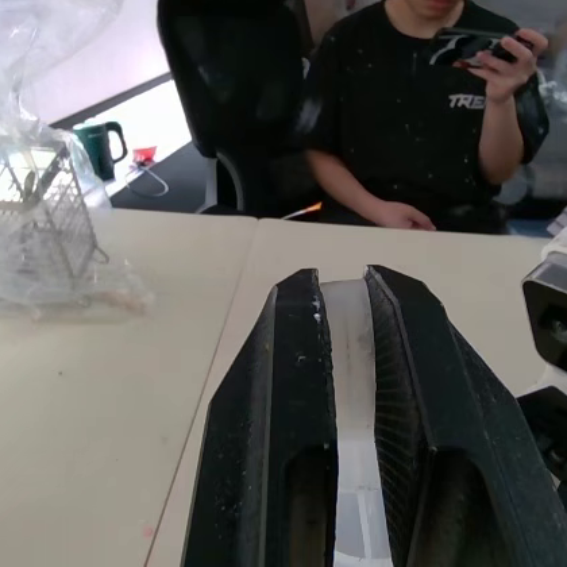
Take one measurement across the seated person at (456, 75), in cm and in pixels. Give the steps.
Real size ~ 45.3 cm
Endpoints: (310, 71), (538, 78)
Size in the image = sqrt((538 - 310)**2 + (78 - 71)**2) = 228 px
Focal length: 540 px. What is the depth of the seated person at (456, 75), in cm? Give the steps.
Distance = focal length * real size / size in the image = 540 * 45.3 / 228 = 107.3 cm
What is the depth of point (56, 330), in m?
0.47
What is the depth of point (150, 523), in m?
0.31
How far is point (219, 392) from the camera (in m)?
0.07
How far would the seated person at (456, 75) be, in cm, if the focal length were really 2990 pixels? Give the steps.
Distance = focal length * real size / size in the image = 2990 * 45.3 / 228 = 594.1 cm
